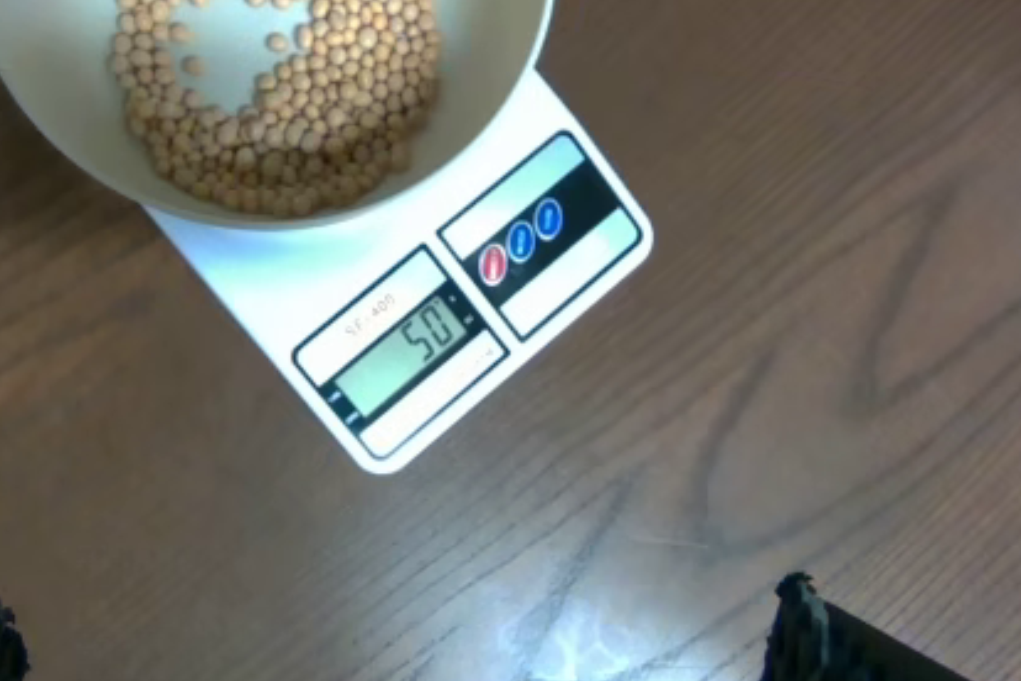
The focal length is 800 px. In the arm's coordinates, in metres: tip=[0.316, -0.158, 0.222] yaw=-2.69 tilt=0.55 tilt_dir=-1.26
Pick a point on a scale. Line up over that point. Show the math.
Scale: pixel (469, 307)
Going straight down, the gripper lands at: (345, 490)
Gap right in the picture ~ 0.047 m
Gap up in the picture ~ 0.073 m
Picture right, in the arm's axes = (cos(yaw), sin(yaw)) = (cos(-2.69), sin(-2.69)) = (-0.900, -0.436)
Picture up, in the arm's axes = (-sin(yaw), cos(yaw)) = (0.436, -0.900)
Move = gap right * picture right + gap up * picture up = 0.047 * (-0.900, -0.436) + 0.073 * (0.436, -0.900) = (-0.010, -0.086) m
Goal = tip + move = (0.316, -0.158) + (-0.010, -0.086) = (0.306, -0.244) m
Distance to move = sqrt((-0.010)**2 + (-0.086)**2) = 0.087 m
Lined up to begin with (within 0.02 m)? 0.087 >= 0.02, so no
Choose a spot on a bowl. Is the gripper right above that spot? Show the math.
Bowl: pixel (25, 62)
Going straight down, the gripper lands at: (345, 490)
Gap right in the picture ~ -0.098 m
Gap up in the picture ~ 0.129 m
Picture right, in the arm's axes = (cos(yaw), sin(yaw)) = (cos(-2.69), sin(-2.69)) = (-0.900, -0.436)
Picture up, in the arm's axes = (-sin(yaw), cos(yaw)) = (0.436, -0.900)
Move = gap right * picture right + gap up * picture up = -0.098 * (-0.900, -0.436) + 0.129 * (0.436, -0.900) = (0.144, -0.073) m
Goal = tip + move = (0.316, -0.158) + (0.144, -0.073) = (0.460, -0.231) m
Distance to move = sqrt(0.144**2 + (-0.073)**2) = 0.161 m
Lined up (within 0.02 m)? 0.161 >= 0.02, so no
